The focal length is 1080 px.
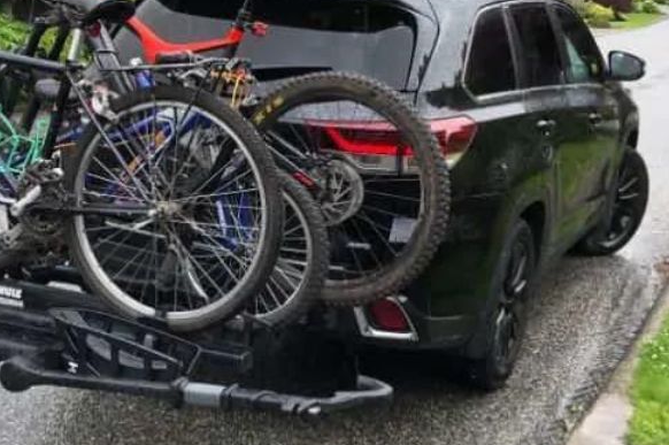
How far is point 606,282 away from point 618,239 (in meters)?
0.70

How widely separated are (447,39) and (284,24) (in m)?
0.65

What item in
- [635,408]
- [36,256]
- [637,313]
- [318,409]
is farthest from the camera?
[637,313]

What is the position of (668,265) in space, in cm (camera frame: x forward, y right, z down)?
(739, 219, 27)

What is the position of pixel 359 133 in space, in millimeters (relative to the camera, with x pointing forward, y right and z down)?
(3765, 84, -307)

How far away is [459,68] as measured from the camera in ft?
14.2

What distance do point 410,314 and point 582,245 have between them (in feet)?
11.7

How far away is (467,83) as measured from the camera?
4.37 m

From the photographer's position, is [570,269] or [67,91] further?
[570,269]

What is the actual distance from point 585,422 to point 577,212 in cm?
145

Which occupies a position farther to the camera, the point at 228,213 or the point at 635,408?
the point at 635,408

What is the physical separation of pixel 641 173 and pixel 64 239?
191 inches

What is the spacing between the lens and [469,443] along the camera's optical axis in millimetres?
4477

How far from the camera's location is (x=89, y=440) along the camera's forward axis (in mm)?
4271

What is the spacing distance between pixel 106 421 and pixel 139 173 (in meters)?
1.37

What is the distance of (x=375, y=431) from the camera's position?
4.52 m

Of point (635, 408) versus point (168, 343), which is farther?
point (635, 408)

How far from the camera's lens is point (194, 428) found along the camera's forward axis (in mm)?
4439

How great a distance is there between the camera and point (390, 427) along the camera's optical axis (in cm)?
457

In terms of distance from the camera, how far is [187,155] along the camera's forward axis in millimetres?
3501

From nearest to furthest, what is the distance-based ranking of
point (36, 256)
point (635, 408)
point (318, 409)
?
point (318, 409)
point (36, 256)
point (635, 408)

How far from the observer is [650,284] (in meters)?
6.90

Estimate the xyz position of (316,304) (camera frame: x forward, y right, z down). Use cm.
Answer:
(368, -6, 27)
